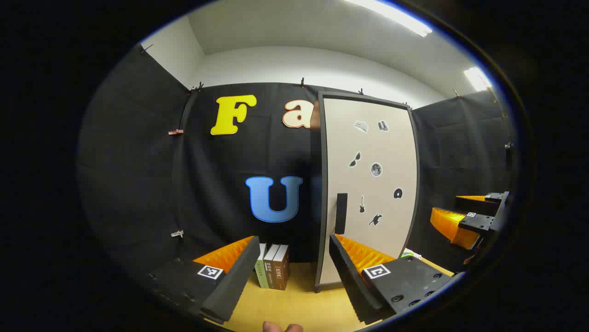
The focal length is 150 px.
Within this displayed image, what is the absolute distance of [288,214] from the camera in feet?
2.735

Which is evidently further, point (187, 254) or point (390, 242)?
point (187, 254)

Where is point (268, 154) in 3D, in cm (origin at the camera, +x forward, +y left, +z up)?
(83.9, 15.0, 8.9)

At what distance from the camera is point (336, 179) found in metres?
0.416

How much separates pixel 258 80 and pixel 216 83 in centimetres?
32.8

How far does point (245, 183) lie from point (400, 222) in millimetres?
796

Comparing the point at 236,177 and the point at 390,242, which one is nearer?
the point at 390,242

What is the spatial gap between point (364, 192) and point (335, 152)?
168 mm

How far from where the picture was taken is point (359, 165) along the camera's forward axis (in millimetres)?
415

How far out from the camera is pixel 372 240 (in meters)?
0.402

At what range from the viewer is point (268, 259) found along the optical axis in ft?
1.557

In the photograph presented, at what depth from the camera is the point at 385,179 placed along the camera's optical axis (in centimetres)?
40.7

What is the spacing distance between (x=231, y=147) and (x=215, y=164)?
0.151m

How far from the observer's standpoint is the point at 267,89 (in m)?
0.851

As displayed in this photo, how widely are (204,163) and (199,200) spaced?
26.3 centimetres

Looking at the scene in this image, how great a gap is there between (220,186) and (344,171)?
0.694 m

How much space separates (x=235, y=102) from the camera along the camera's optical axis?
81.0 cm

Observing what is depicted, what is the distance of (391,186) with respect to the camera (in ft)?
1.328

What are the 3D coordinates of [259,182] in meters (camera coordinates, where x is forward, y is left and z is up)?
(0.822, 0.196, -0.092)

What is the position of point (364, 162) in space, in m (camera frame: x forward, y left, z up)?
(0.414, -0.217, 0.020)

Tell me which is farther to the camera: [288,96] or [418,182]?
[288,96]
